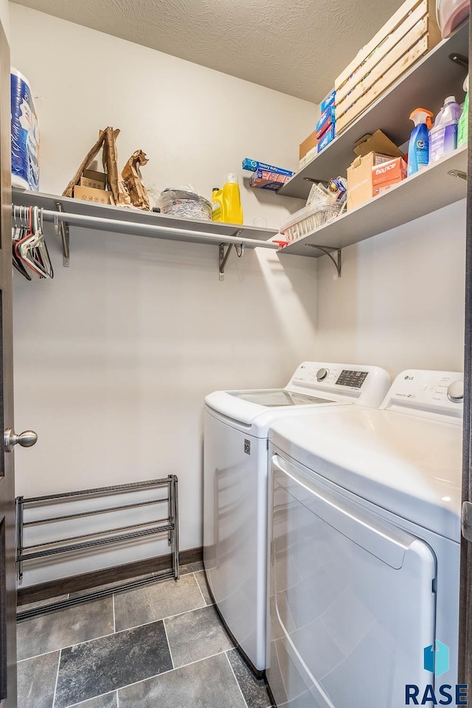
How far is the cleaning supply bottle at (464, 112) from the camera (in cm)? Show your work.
Edge pixels: (464, 80), (462, 146)
True size ≈ 19.9 cm
Size in the image = sqrt((464 - 462)^2 + (146 - 80)^2) = 66 px
Focal length ≈ 330 px
Depth = focal length * true size / size in the image = 330 * 19.9 / 66 = 99.5 cm
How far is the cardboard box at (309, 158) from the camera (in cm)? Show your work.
Edge pixels: (298, 166), (317, 148)
True size ≈ 13.7 cm
Size in the image = sqrt((317 - 298)^2 + (166 - 148)^2) = 26 px
Depth = focal length * true size / size in the image = 330 * 13.7 / 26 = 173.9 cm
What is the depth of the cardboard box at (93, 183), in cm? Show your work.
Edge pixels: (79, 181), (105, 185)
True size ≈ 12.2 cm
Size in the image = sqrt((105 - 79)^2 + (185 - 181)^2) = 26 px
Depth = focal length * true size / size in the image = 330 * 12.2 / 26 = 154.8 cm
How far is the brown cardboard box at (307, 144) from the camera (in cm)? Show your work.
Edge pixels: (314, 131), (299, 160)
True size ≈ 18.2 cm
Size in the image = sqrt((314 - 299)^2 + (160 - 131)^2) = 33 px
Depth = focal length * true size / size in the image = 330 * 18.2 / 33 = 182.0 cm
